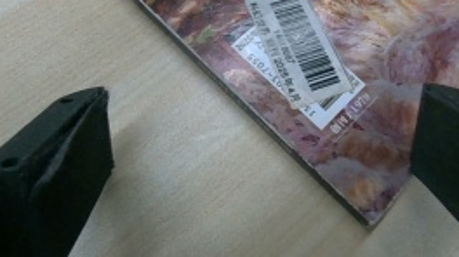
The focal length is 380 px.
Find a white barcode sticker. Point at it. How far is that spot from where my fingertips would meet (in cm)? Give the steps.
Where the fingertips would meet: at (263, 103), depth ≈ 11.4 cm
White barcode sticker: at (313, 80), depth ≈ 10.9 cm
Forward = object depth − fingertip depth = 10.9 − 11.4 = -0.5 cm
Right of the fingertips ≈ 1.4 cm
Down from the fingertips ≈ -0.7 cm
Straight-line distance = √(forward² + right² + down²) = √((-0.5)² + 1.4² + (-0.7)²) = 1.6 cm
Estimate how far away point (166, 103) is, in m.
0.112
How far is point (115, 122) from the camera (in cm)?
10.9
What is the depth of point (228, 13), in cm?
11.8
